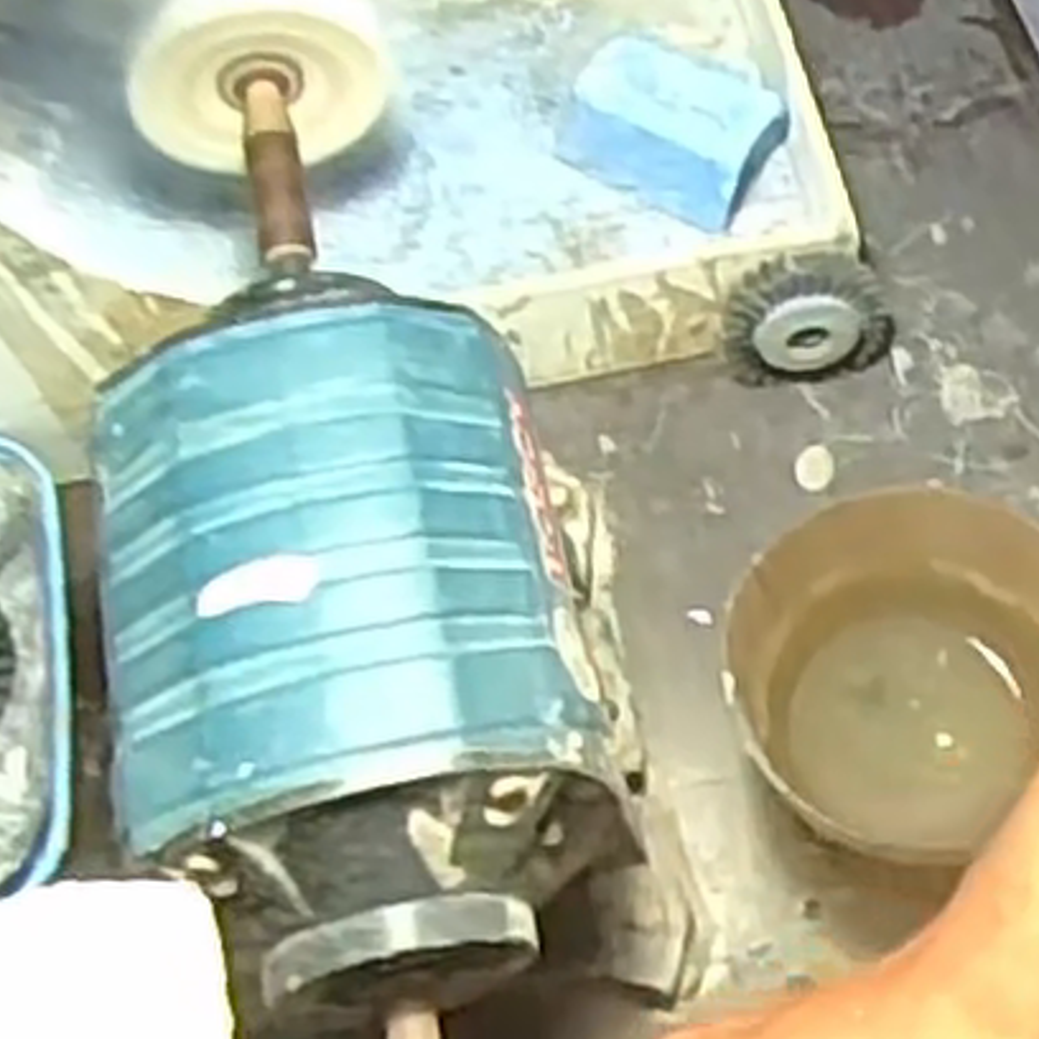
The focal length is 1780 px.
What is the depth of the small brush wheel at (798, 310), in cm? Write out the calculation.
Edges: (722, 322), (894, 322)
Actual size: about 6.6 cm
Size in the image = 894 - 722 = 172 px
Depth = focal length * actual size / size in the image = 1780 * 6.6 / 172 = 68.3 cm
